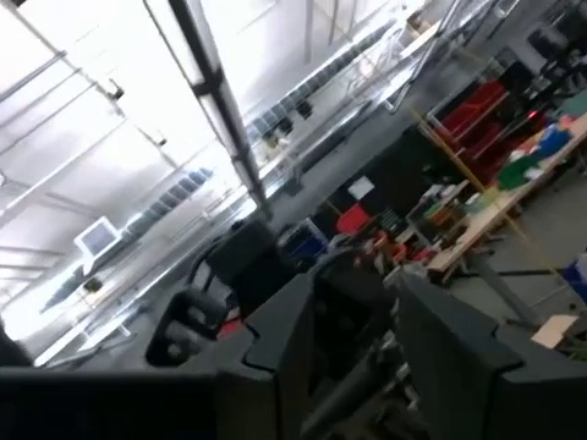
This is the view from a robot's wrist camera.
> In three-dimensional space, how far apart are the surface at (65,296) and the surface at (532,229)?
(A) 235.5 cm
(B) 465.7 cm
B
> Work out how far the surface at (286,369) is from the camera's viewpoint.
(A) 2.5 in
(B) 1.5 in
A
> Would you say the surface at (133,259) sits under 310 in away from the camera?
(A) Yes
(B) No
A
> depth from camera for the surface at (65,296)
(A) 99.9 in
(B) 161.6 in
B
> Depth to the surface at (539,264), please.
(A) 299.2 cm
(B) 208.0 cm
A
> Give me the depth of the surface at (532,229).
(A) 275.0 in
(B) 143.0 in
B
